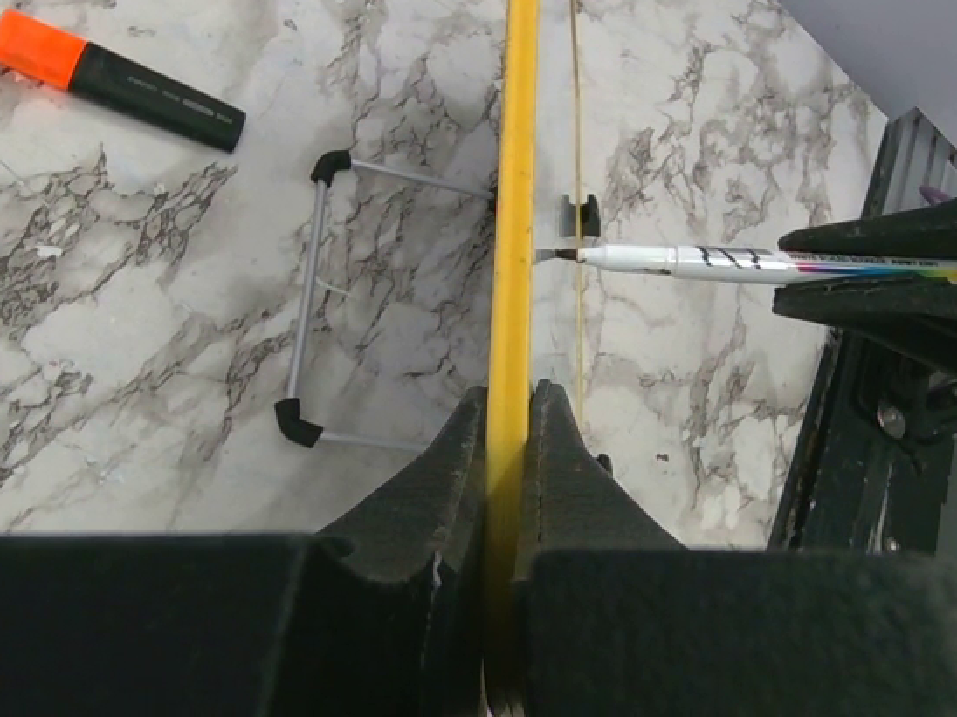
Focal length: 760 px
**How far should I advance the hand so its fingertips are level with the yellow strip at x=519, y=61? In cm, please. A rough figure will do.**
5 cm

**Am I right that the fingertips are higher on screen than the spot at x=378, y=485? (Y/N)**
Y

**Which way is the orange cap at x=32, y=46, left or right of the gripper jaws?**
Left

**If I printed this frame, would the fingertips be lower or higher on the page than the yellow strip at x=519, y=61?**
Lower

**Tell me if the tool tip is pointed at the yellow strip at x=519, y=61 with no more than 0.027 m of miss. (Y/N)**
N

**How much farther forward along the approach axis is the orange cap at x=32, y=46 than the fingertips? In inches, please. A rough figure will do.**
8 in

